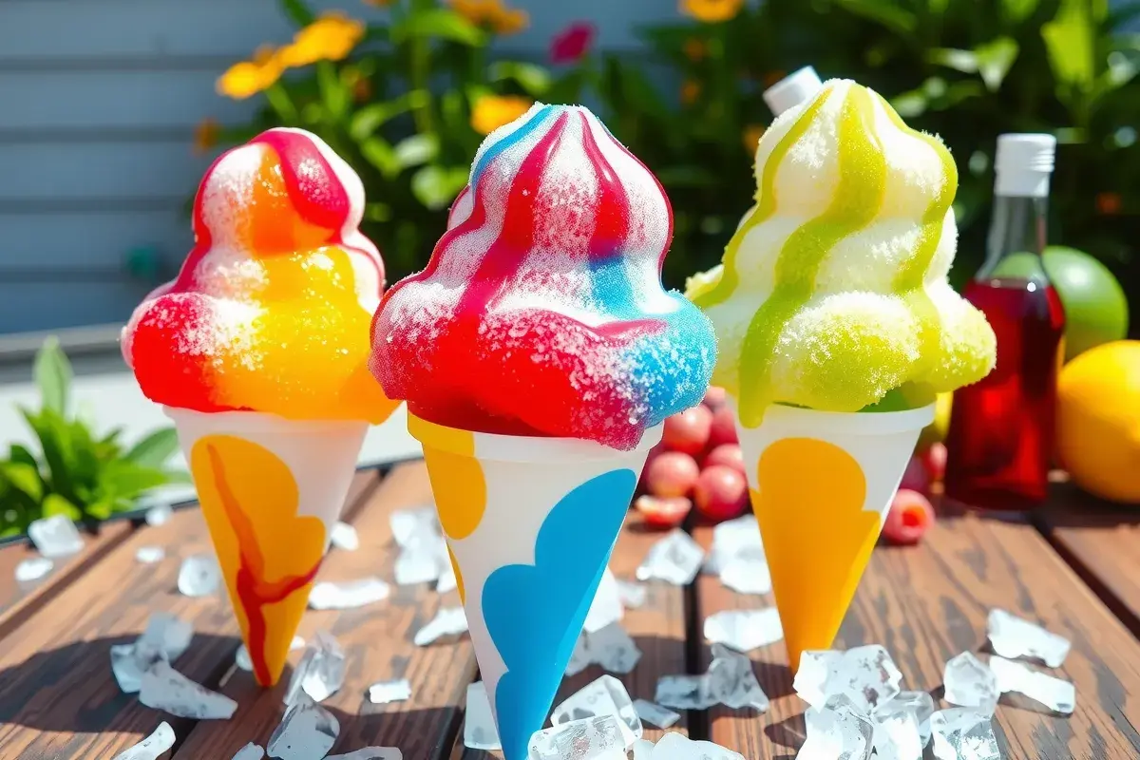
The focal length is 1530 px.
### How far into the scene is the green fruit, counting from the camera?
Around 32.7 in.

### Camera distance of the paper cone cup at x=268, y=513?
22.1 in or so.

### camera to the ice cube at x=848, y=675 distance pls
It's about 22.0 in away.

### Work out how far the paper cone cup at x=268, y=513 is from the ice cube at x=848, y=675.
approx 8.7 in

### Is the distance from the camera to the surface at x=629, y=316 smaller than the distance from the camera to the glass syrup bottle? Answer yes or no.
Yes

